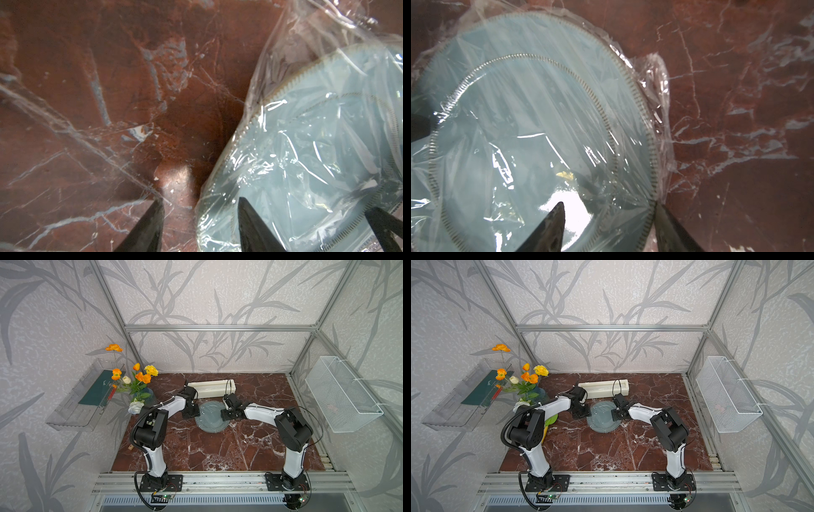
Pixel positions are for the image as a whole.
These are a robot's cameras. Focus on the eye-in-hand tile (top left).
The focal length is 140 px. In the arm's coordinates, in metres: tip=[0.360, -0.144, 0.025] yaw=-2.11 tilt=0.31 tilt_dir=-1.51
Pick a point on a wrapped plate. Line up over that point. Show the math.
Wrapped plate: pixel (316, 142)
Spot straight below the gripper: (196, 189)
Gap right in the picture ≈ 0.091 m
Gap up in the picture ≈ 0.032 m
Picture right, in the arm's axes = (cos(yaw), sin(yaw)) = (cos(-2.11), sin(-2.11)) = (-0.513, -0.858)
Picture up, in the arm's axes = (-sin(yaw), cos(yaw)) = (0.858, -0.513)
Move = gap right · picture right + gap up · picture up = 0.091 · (-0.513, -0.858) + 0.032 · (0.858, -0.513) = (-0.019, -0.094) m
Goal = tip + move = (0.360, -0.144) + (-0.019, -0.094) = (0.341, -0.238) m
Distance to move = √((-0.019)² + (-0.094)²) = 0.096 m
Lined up already (within 0.02 m)? 0.096 ≥ 0.02, so no
